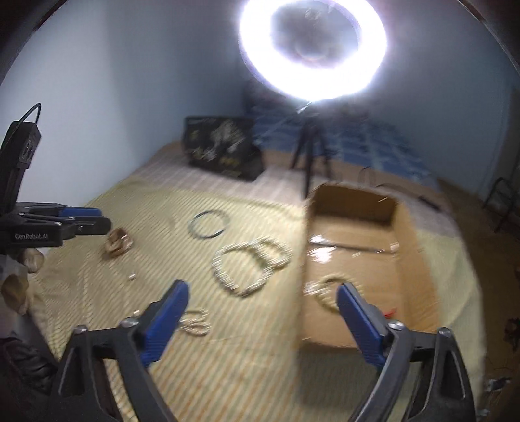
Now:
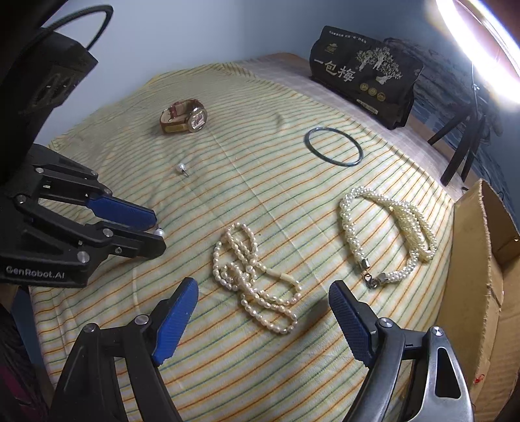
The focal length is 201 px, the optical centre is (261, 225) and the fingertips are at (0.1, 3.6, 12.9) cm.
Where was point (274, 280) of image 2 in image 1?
[192, 313]
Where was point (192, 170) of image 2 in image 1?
[138, 275]
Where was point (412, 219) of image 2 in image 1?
[265, 247]
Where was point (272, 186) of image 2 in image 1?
[177, 270]
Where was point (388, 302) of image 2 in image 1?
[256, 300]
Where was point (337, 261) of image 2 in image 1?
[218, 293]
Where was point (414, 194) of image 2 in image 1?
[267, 228]
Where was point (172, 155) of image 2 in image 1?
[123, 270]
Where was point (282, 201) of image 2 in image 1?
[184, 276]
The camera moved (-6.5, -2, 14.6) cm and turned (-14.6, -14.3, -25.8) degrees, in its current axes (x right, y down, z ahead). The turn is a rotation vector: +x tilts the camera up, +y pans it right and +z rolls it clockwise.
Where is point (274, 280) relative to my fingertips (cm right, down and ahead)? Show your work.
Same point in image 1: (192, 313)
Lens distortion: too large to triangulate
Estimated depth ≈ 12.7 cm
Right of the camera = (x − centre x) × depth / focal length = (274 − 261) × 12.7 / 201 = 0.8 cm
Down from the camera = (y − centre y) × depth / focal length = (280 − 225) × 12.7 / 201 = 3.5 cm
Offset = (right, down, depth) − fingertips = (0.8, 3.5, 12.7) − (0.1, 3.6, 12.9) = (0.7, -0.1, -0.2) cm
Between the fingers? yes
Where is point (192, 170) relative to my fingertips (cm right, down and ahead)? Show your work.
Same point in image 1: (138, 275)
Lens distortion: too large to triangulate
Estimated depth ≈ 17.5 cm
Right of the camera ≈ -6.4 cm
Down from the camera ≈ -5.2 cm
Offset = (right, down, depth) − fingertips = (-6.4, -5.2, 17.5) − (0.1, 3.6, 12.9) = (-6.5, -8.8, 4.6) cm
Between the fingers? no
